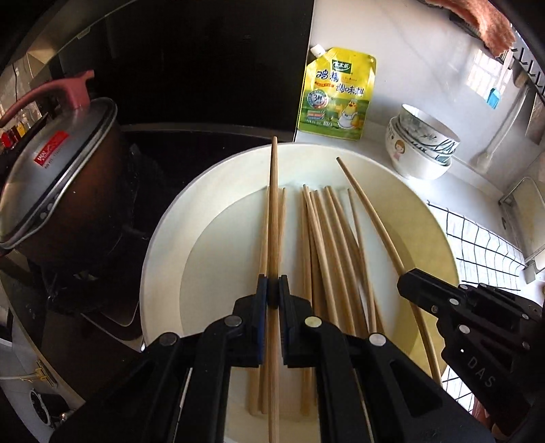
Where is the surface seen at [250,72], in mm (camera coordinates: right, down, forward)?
(-33, -233, 246)

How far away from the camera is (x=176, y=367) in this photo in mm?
58

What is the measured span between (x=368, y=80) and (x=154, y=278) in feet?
1.36

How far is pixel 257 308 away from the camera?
0.289 ft

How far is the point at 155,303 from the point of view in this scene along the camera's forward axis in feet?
0.43

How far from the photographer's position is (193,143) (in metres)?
0.33

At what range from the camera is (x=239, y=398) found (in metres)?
0.13

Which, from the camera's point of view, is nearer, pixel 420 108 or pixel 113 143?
pixel 113 143

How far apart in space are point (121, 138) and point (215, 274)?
0.548ft

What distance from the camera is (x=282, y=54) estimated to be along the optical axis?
0.704 feet

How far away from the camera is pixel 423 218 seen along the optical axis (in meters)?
0.19

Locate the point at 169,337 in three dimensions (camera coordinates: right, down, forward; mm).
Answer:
(-40, 43, 66)

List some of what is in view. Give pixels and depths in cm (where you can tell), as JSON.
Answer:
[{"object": "yellow seasoning pouch", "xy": [337, 92], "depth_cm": 29.8}, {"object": "metal lid", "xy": [51, 191]}, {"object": "white plate", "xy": [160, 245], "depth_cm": 15.1}, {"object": "wooden chopstick", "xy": [273, 204], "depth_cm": 14.6}]

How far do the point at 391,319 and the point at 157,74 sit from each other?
0.49 m

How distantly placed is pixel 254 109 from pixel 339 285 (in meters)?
0.29

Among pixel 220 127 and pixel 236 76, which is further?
pixel 220 127

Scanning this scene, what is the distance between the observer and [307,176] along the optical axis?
240mm

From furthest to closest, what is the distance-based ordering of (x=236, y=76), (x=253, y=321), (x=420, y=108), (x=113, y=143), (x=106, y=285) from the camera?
(x=420, y=108)
(x=236, y=76)
(x=106, y=285)
(x=113, y=143)
(x=253, y=321)
